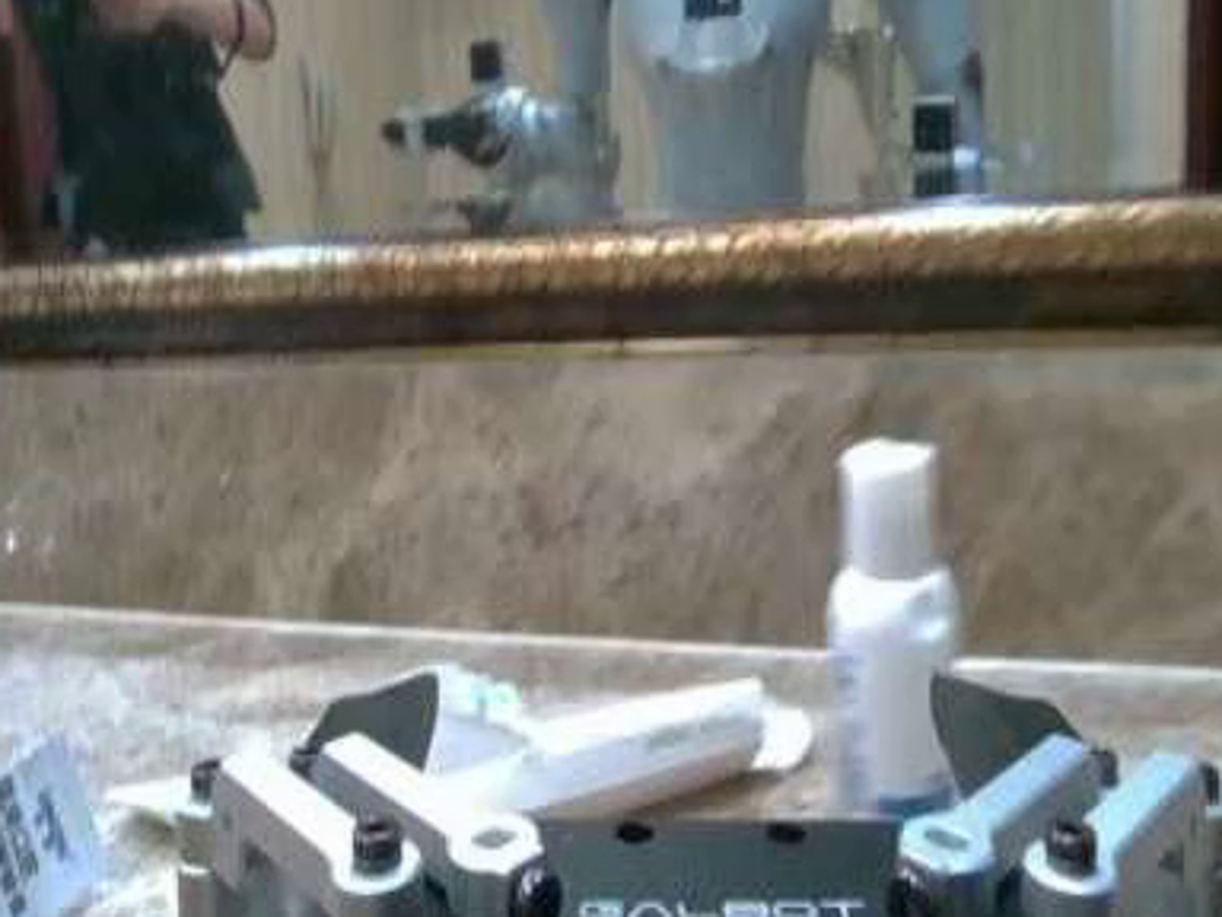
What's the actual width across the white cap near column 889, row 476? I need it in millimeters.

It measures about 26 millimeters.

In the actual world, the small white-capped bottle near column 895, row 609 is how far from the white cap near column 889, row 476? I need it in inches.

I'd say 1.2 inches.

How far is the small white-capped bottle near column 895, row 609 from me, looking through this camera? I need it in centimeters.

That's 31.4 centimeters.

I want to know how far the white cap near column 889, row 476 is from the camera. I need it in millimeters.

Close to 313 millimeters.

